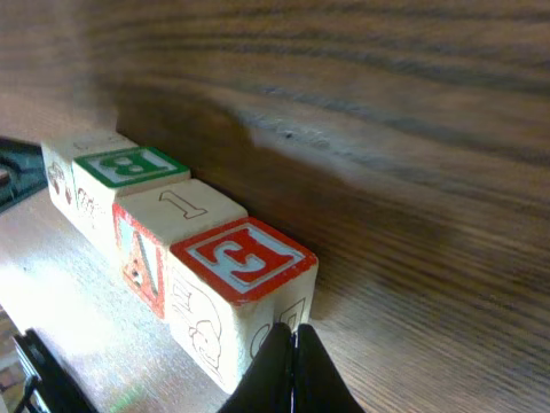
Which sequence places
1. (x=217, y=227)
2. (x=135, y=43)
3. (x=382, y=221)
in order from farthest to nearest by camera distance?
(x=135, y=43) > (x=217, y=227) > (x=382, y=221)

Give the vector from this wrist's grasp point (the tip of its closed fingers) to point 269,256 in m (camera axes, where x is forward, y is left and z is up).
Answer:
(0.005, 0.005, 0.021)

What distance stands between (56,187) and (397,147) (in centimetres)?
13.1

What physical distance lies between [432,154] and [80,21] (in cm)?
16.5

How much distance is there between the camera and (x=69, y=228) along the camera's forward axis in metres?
0.261

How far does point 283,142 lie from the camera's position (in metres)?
0.103

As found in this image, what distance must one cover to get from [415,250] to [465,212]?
1.5cm

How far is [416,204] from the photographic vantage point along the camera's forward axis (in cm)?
8.1

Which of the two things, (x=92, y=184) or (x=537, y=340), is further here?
(x=92, y=184)

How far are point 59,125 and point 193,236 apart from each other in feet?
0.541

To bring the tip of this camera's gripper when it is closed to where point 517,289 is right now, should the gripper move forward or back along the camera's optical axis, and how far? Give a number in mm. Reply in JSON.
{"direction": "back", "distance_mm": 24}

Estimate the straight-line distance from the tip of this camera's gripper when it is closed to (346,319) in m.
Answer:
0.020

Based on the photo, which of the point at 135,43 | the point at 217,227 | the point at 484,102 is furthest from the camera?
the point at 135,43

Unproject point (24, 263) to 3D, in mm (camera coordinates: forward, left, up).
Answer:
(399, 263, -60)

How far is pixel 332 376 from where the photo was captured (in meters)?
0.065

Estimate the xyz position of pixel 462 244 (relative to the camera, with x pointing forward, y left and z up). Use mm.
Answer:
(77, -40, -8)

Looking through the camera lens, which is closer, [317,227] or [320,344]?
[320,344]

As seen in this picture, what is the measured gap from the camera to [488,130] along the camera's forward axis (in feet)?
0.221

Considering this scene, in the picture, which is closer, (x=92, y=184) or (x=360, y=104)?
(x=360, y=104)

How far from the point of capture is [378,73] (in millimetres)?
79

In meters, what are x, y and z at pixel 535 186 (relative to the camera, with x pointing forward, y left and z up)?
(0.064, -0.047, 0.004)

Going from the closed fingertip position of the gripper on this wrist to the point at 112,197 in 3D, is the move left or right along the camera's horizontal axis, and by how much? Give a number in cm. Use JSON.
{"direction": "left", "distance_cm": 5.3}

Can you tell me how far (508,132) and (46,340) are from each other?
501mm

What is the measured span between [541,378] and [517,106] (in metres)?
0.055

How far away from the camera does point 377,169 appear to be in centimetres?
8.6

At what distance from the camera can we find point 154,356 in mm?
217

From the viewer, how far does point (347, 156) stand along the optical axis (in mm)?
90
